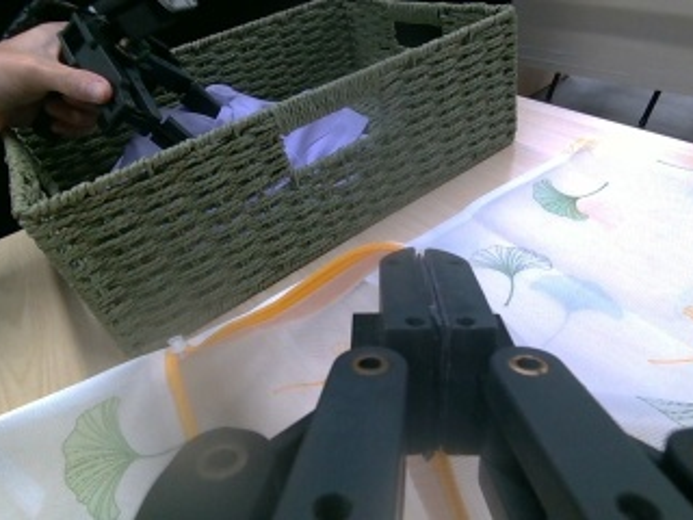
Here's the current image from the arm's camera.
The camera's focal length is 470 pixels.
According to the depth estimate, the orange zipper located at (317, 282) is 32.3 centimetres from the camera.
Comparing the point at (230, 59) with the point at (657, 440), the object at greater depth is the point at (230, 59).
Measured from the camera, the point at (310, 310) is 31.2 centimetres away.
